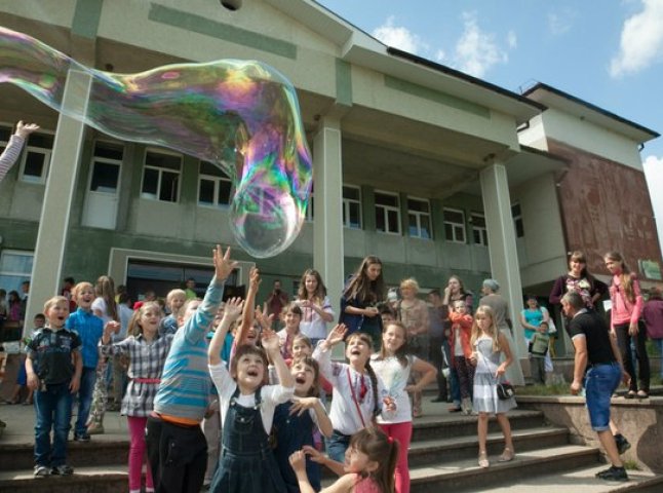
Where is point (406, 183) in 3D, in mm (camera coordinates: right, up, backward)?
(2917, 2441, -17172)

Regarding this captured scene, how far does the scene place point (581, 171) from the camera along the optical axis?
18.3 metres

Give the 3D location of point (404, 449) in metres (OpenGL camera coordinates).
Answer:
(0.62, -1.70, -3.73)

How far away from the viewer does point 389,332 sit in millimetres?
3943

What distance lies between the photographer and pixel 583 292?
5426 millimetres

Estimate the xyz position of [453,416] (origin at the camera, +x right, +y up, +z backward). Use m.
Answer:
(1.66, -2.32, -6.07)

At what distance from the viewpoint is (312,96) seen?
35.5 feet

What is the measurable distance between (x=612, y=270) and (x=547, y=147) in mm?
13621

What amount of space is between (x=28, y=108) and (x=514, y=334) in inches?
581

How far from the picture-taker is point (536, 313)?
9945 mm

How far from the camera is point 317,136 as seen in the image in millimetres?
11758

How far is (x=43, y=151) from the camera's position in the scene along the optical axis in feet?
41.3

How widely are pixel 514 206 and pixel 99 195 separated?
16656mm

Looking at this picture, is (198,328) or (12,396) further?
(12,396)

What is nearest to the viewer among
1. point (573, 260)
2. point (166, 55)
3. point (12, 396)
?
point (573, 260)

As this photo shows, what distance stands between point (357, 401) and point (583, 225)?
17.5 meters

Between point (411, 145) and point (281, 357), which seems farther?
point (411, 145)

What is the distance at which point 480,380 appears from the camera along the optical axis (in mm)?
5234

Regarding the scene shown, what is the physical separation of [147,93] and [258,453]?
10.2ft

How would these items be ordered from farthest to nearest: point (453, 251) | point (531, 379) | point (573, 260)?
point (453, 251) → point (531, 379) → point (573, 260)

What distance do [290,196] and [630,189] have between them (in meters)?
21.3

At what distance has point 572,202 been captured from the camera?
697 inches

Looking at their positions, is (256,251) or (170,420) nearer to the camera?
(170,420)
